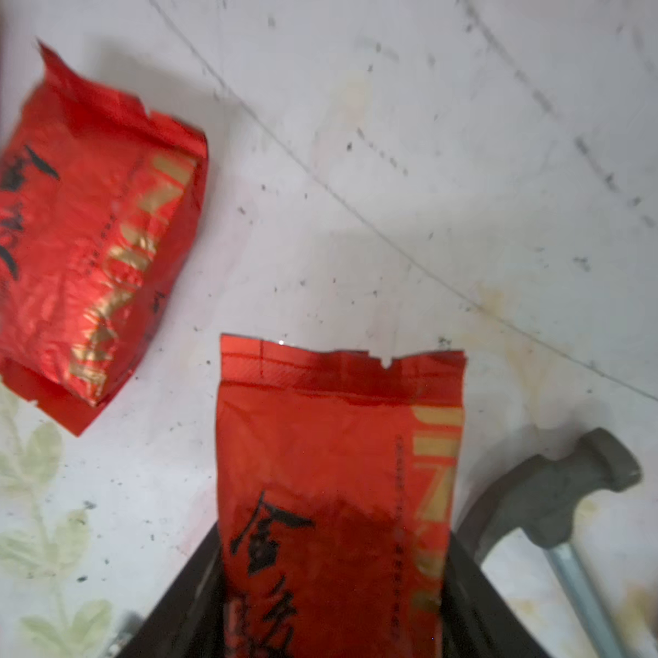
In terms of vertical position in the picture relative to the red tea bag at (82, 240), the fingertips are further down.
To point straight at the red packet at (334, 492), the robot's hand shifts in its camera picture up.
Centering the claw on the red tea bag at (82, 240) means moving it 6.8 cm to the left and 6.1 cm up.
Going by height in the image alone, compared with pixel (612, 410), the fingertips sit lower.
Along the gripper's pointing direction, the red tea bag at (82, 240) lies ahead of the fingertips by 3.8 cm.
